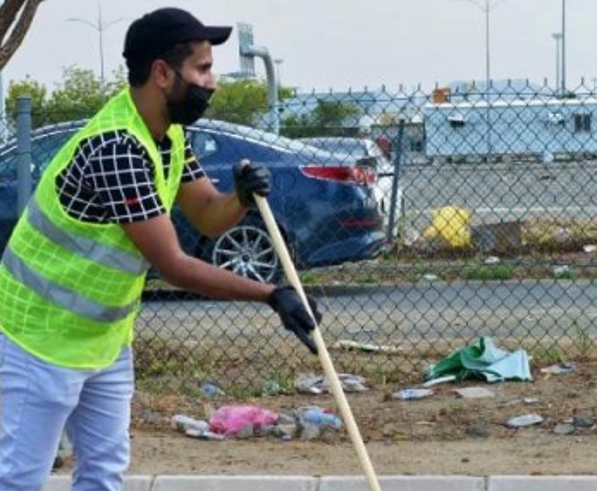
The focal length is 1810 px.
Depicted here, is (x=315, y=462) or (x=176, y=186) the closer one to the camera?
(x=176, y=186)

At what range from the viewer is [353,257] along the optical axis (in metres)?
12.3

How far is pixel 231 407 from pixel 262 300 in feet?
10.6

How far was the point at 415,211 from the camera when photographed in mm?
13510

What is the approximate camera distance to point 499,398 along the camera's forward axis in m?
8.32

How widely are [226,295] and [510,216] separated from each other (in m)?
8.97

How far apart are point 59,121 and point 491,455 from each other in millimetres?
5934

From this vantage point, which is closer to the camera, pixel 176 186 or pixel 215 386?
pixel 176 186

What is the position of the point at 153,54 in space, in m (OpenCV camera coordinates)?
(-0.40, -0.53, 5.02)

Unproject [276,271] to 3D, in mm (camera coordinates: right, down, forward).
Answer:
(-155, 180, 12566)

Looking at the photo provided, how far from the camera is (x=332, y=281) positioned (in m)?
11.7

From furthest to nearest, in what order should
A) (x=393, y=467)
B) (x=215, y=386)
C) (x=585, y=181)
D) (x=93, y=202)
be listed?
(x=585, y=181)
(x=215, y=386)
(x=393, y=467)
(x=93, y=202)

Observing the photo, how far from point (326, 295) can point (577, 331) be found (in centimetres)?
191

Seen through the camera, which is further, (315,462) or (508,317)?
(508,317)

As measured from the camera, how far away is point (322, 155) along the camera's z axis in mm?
12883

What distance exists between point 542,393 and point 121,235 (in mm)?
3876

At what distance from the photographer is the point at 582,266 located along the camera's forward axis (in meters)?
11.1

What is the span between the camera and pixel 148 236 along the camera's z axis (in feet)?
16.0

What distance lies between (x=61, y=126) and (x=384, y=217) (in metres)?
3.12

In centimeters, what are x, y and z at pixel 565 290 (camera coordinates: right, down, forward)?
(177, 30, 1200)

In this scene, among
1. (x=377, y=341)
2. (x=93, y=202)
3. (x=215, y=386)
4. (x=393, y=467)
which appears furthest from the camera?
(x=377, y=341)

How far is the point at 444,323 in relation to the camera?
11530mm

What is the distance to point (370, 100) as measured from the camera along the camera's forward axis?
12.2 metres
